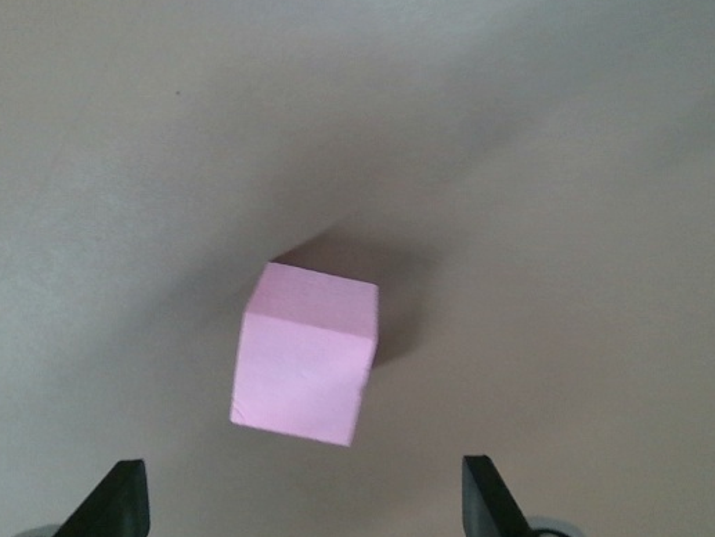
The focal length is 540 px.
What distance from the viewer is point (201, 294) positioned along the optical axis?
0.29m

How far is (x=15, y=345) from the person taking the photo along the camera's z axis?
31.3 centimetres

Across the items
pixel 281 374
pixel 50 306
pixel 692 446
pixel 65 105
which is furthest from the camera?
pixel 692 446

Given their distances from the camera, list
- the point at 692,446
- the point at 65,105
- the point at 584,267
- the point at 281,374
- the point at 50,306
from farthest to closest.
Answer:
the point at 692,446
the point at 50,306
the point at 584,267
the point at 65,105
the point at 281,374

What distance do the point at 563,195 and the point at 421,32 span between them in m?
0.10

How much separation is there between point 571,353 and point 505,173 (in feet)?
0.37

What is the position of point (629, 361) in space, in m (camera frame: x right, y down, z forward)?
(0.153, 0.053, 0.304)

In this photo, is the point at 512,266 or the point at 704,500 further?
the point at 704,500

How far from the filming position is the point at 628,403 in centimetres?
31.6

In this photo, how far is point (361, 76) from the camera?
24.7 cm

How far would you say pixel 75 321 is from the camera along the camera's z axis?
30.5cm

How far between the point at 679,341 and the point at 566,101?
151 mm

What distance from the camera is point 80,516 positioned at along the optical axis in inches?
4.54

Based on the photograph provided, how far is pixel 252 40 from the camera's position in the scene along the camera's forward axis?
0.24 meters

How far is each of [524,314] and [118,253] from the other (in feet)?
0.73

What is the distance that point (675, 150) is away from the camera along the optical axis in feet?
0.84

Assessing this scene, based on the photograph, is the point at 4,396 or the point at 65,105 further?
the point at 4,396

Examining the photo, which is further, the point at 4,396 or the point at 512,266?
the point at 4,396

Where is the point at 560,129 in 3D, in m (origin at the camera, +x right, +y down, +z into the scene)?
(0.096, -0.065, 0.254)

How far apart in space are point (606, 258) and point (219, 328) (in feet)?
0.70

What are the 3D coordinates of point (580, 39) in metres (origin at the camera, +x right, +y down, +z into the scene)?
(0.098, -0.101, 0.238)

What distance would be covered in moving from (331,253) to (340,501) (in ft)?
0.59

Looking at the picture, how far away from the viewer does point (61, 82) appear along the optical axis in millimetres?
252
